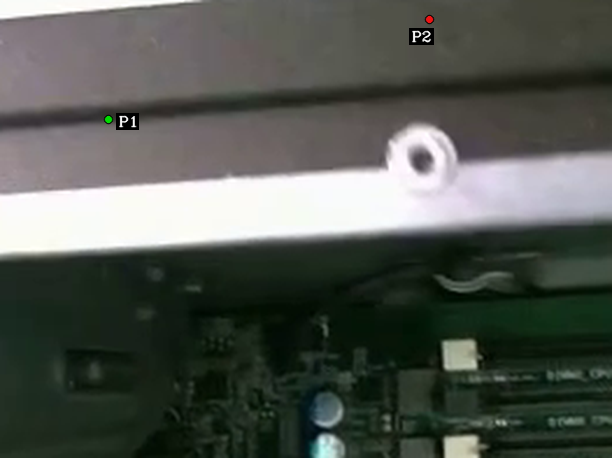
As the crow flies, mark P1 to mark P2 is 2.6 centimetres.
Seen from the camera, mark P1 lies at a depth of 7.4 centimetres.
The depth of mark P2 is 6.9 centimetres.
